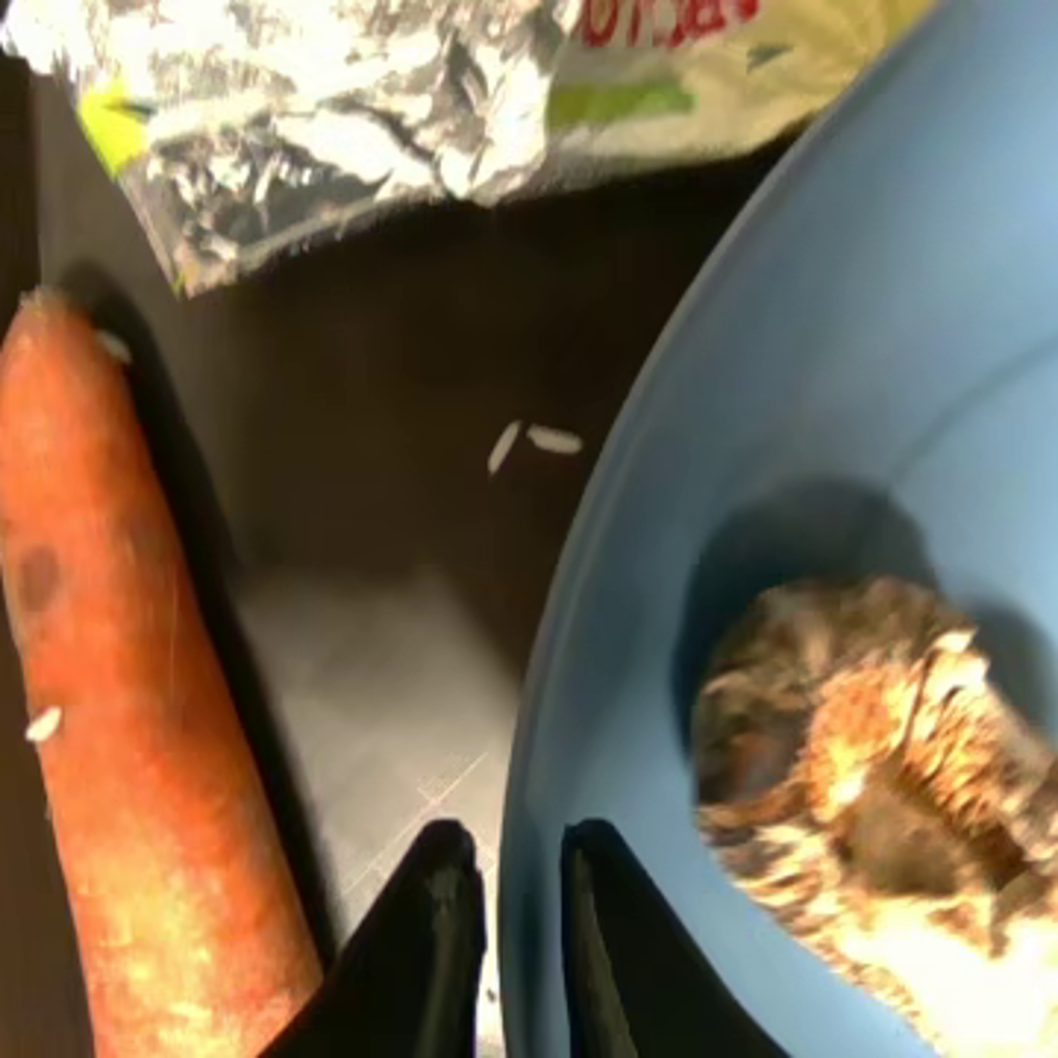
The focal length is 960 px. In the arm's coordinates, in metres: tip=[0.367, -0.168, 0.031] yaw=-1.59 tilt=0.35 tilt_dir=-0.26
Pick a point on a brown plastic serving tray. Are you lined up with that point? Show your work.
Brown plastic serving tray: at (345, 371)
Going straight down, the gripper lands at: (508, 867)
Gap right in the picture ≈ -0.019 m
Gap up in the picture ≈ 0.050 m
Picture right, in the arm's axes = (cos(yaw), sin(yaw)) = (cos(-1.59), sin(-1.59)) = (-0.019, -1.000)
Picture up, in the arm's axes = (-sin(yaw), cos(yaw)) = (1.000, -0.019)
Move = gap right * picture right + gap up * picture up = -0.019 * (-0.019, -1.000) + 0.050 * (1.000, -0.019) = (0.050, 0.018) m
Target = tip + move = (0.367, -0.168) + (0.050, 0.018) = (0.417, -0.150) m
Distance to move = sqrt(0.050^2 + 0.018^2) = 0.053 m
Lined up (within 0.02 m)? 0.053 >= 0.02, so no
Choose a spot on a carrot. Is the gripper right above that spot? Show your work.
Carrot: at (201, 971)
Going straight down, the gripper lands at: (508, 867)
Gap right in the picture ≈ -0.035 m
Gap up in the picture ≈ -0.020 m
Picture right, in the arm's axes = (cos(yaw), sin(yaw)) = (cos(-1.59), sin(-1.59)) = (-0.019, -1.000)
Picture up, in the arm's axes = (-sin(yaw), cos(yaw)) = (1.000, -0.019)
Move = gap right * picture right + gap up * picture up = -0.035 * (-0.019, -1.000) + (-0.020) * (1.000, -0.019) = (-0.019, 0.035) m
Target = tip + move = (0.367, -0.168) + (-0.019, 0.035) = (0.348, -0.133) m
Distance to move = sqrt((-0.019)^2 + 0.035^2) = 0.040 m
Lined up (within 0.02 m)? 0.040 >= 0.02, so no
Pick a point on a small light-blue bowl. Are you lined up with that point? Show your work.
Small light-blue bowl: at (1050, 371)
Going straight down, the gripper lands at: (508, 867)
Gap right in the picture ≈ 0.068 m
Gap up in the picture ≈ 0.050 m
Picture right, in the arm's axes = (cos(yaw), sin(yaw)) = (cos(-1.59), sin(-1.59)) = (-0.019, -1.000)
Picture up, in the arm's axes = (-sin(yaw), cos(yaw)) = (1.000, -0.019)
Move = gap right * picture right + gap up * picture up = 0.068 * (-0.019, -1.000) + 0.050 * (1.000, -0.019) = (0.049, -0.069) m
Target = tip + move = (0.367, -0.168) + (0.049, -0.069) = (0.416, -0.237) m
Distance to move = sqrt(0.049^2 + (-0.069)^2) = 0.085 m
Lined up (within 0.02 m)? 0.085 >= 0.02, so no
